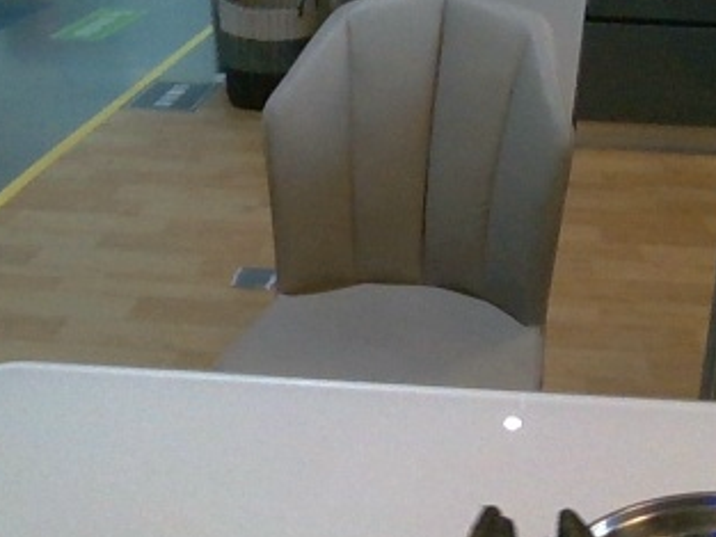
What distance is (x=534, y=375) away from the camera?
1.319 m

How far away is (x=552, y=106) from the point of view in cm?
133.7

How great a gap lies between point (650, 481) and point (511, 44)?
0.904 meters

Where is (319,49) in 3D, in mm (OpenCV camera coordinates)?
(-58, -340, 1470)

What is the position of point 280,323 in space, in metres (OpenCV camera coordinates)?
(-0.122, 0.090, 1.477)

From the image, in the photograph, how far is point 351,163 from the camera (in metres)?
1.534

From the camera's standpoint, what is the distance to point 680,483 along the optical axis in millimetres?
649

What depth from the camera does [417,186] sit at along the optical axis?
1.537 meters

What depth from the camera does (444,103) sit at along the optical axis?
58.40 inches

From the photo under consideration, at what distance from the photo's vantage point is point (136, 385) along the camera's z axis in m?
0.781

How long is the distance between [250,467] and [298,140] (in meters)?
0.864

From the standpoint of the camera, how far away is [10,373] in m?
0.799

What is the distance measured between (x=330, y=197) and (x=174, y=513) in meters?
0.939

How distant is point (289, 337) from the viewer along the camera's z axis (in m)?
1.439

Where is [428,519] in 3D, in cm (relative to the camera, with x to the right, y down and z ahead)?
(4.9, 17.6, 62.4)
